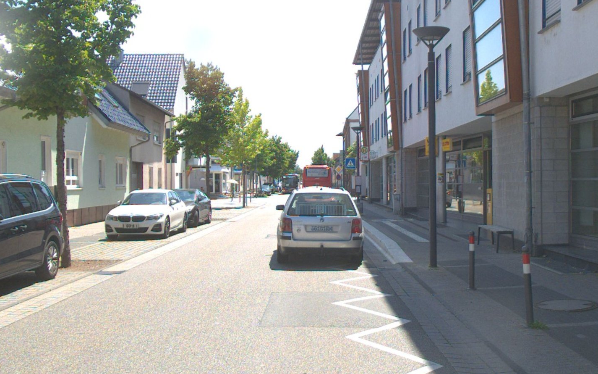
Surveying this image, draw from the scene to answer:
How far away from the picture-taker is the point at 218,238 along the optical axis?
20.7m

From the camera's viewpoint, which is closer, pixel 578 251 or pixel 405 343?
pixel 405 343

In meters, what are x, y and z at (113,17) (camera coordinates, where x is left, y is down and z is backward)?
(3.90, -3.40, -14.40)

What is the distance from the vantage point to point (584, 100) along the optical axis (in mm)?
13067

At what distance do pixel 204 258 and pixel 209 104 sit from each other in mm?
17601

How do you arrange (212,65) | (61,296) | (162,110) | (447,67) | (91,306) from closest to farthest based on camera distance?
(91,306), (61,296), (447,67), (212,65), (162,110)

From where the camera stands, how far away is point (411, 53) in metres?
29.9

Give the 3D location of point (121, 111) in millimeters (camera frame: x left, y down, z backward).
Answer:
(8711, -3517, -33587)

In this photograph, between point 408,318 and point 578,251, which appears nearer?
point 408,318

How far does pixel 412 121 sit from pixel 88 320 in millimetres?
23826

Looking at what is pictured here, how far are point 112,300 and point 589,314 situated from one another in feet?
20.3

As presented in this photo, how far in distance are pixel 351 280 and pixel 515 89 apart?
17.6 feet

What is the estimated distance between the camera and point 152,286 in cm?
1081

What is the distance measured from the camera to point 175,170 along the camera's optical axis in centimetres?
4839

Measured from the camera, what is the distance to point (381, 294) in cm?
979

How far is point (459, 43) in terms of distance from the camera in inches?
801

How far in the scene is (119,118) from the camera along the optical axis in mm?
31302

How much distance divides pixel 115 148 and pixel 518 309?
2700 cm

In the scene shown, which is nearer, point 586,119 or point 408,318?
point 408,318

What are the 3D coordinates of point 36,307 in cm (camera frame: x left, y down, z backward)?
(358, 157, -941)

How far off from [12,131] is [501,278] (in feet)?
52.8

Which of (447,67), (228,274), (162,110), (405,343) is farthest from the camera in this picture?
(162,110)

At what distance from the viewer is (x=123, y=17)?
46.5ft
